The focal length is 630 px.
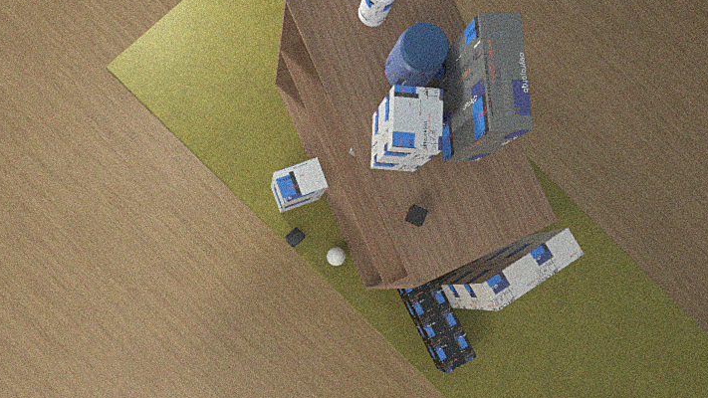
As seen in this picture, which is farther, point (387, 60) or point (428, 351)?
point (428, 351)

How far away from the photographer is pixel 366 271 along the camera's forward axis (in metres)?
1.383

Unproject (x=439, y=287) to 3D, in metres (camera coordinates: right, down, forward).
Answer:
(0.180, 0.186, 1.336)

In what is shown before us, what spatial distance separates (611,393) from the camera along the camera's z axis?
4.722ft

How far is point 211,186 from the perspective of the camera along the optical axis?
221.3 cm

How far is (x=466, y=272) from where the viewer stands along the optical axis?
132.0 centimetres

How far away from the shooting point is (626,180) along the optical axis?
2.475 m

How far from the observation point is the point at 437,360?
134.1 cm

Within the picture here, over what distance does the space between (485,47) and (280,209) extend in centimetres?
65.4

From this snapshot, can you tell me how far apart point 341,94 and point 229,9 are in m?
0.558

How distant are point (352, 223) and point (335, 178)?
0.347 ft

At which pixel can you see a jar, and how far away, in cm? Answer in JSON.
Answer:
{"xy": [417, 56], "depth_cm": 91.4}

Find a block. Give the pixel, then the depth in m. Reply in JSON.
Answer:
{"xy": [416, 215], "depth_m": 0.969}

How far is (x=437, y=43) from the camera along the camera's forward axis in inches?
36.31

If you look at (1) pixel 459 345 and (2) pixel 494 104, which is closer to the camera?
(2) pixel 494 104

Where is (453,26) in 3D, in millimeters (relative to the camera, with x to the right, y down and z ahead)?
(164, -285, 1052)

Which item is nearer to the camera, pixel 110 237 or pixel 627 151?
pixel 110 237

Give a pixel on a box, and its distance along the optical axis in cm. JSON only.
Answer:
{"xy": [484, 89], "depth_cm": 82.7}

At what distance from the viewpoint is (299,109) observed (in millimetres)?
1411

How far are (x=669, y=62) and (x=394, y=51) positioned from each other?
2.063 m
